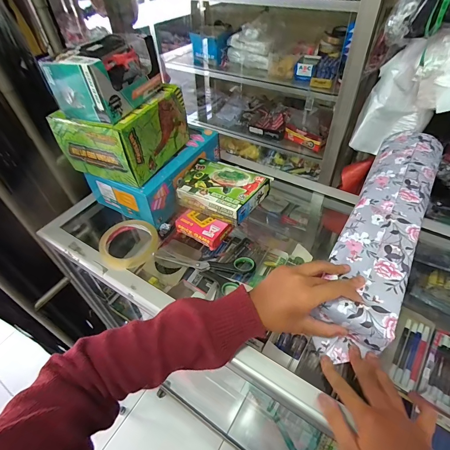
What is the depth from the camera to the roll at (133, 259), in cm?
47.4
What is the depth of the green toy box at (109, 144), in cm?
48.8
